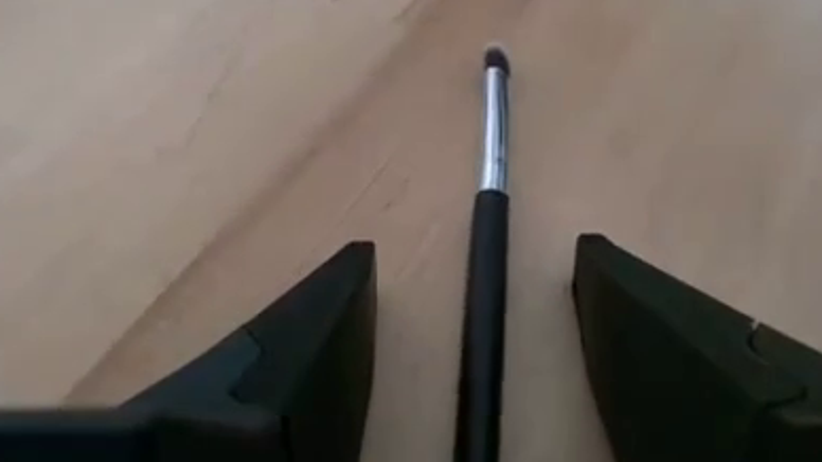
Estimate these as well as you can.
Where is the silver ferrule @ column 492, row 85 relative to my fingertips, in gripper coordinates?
0.4 cm to the right / 2.5 cm up / 2.6 cm forward
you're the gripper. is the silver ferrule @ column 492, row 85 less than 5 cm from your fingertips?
yes
